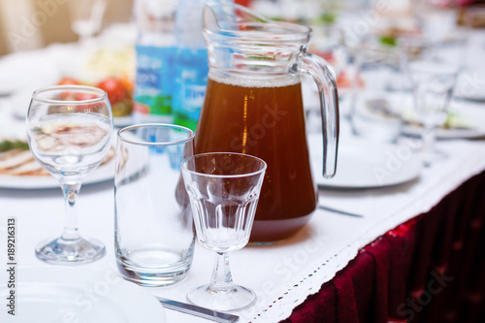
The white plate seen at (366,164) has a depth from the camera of 44.9 in.
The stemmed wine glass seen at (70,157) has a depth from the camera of 33.4 in.
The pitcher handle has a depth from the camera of 35.4 in.
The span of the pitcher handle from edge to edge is 0.6 in.
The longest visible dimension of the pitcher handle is 4.4 in.
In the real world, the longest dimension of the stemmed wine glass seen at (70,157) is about 6.1 in.
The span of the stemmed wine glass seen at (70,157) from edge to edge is 2.4 in.
